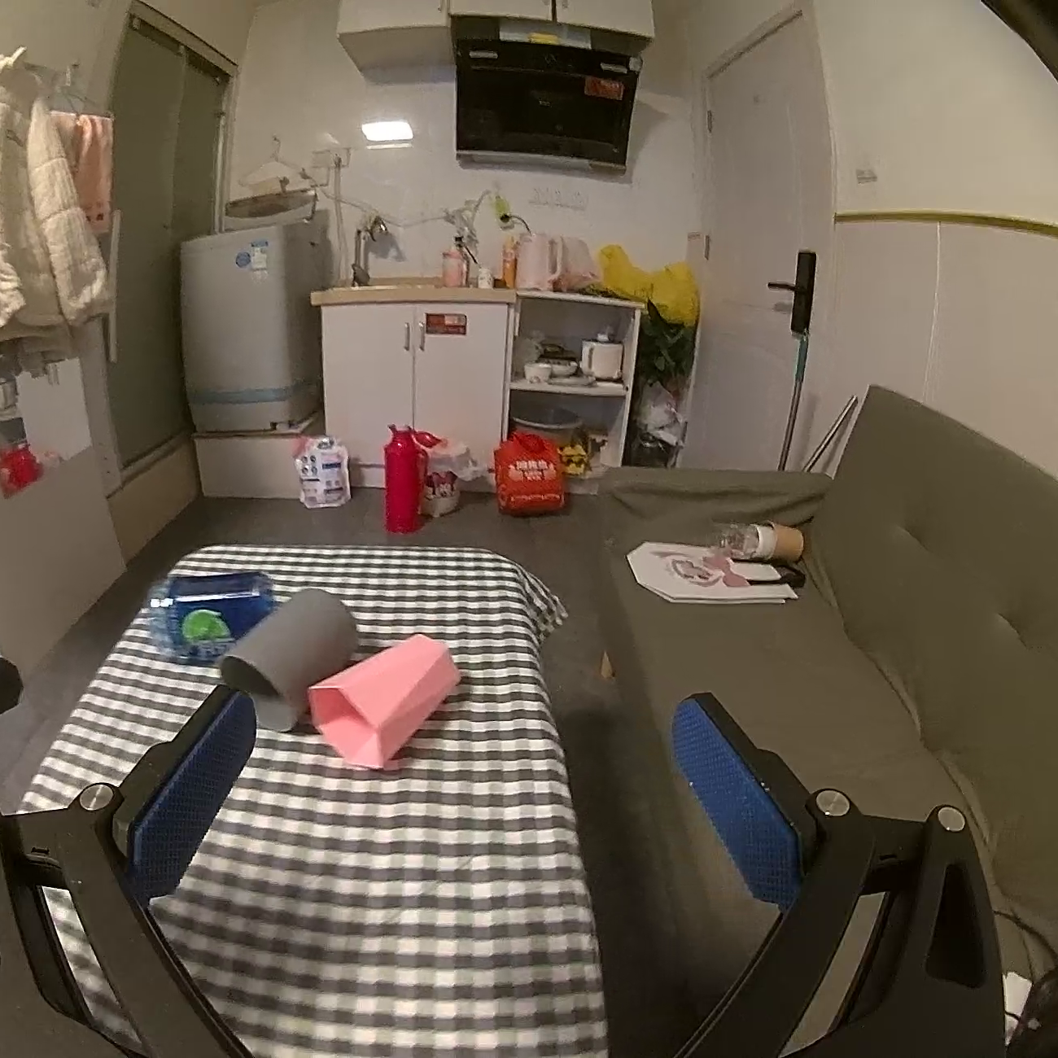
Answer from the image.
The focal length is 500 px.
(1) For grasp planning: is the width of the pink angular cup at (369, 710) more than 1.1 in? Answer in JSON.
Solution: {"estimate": true}
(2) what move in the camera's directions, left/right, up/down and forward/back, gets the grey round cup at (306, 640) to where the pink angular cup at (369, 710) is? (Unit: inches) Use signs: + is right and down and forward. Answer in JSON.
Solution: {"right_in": 2.2, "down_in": 1.3, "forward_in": -2.1}
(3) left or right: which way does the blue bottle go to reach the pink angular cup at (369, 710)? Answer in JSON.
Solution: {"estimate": "right"}
